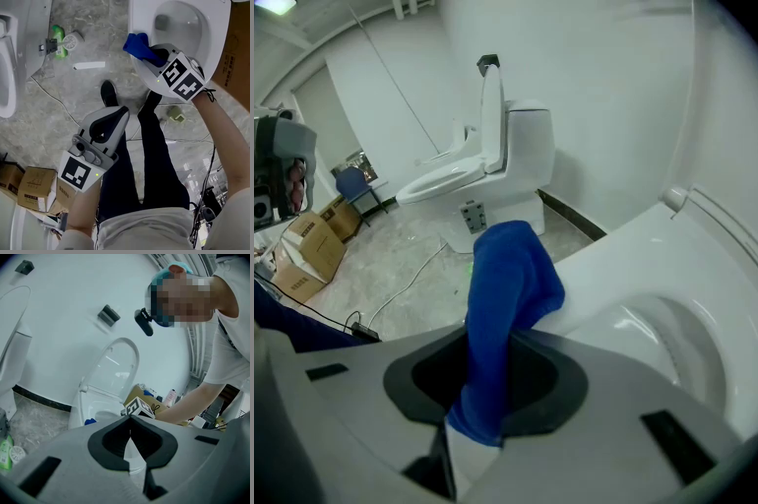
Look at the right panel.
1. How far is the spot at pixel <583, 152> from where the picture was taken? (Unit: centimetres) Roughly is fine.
Roughly 58 centimetres.
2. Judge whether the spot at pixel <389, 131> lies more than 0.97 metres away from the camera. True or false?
True
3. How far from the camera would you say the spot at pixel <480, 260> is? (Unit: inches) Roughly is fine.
Estimated at 4 inches.
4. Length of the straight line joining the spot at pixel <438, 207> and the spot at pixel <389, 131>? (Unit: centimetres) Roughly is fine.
Somewhere around 204 centimetres.
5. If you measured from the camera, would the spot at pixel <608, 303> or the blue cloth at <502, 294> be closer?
Going with the blue cloth at <502, 294>.
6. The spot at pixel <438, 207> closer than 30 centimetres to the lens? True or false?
False
